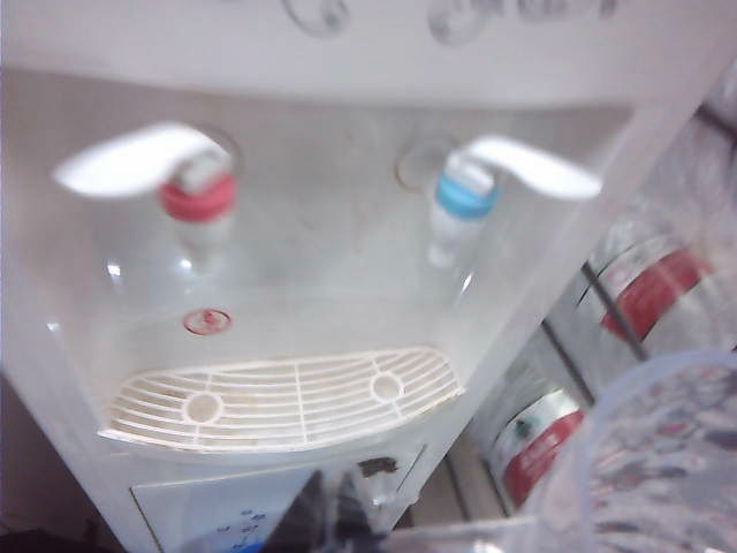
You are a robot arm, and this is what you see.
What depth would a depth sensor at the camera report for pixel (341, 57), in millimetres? 159 millimeters from the camera.
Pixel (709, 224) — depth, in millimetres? Maybe 461 millimeters.
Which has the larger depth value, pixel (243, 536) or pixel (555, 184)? Pixel (243, 536) is further away.
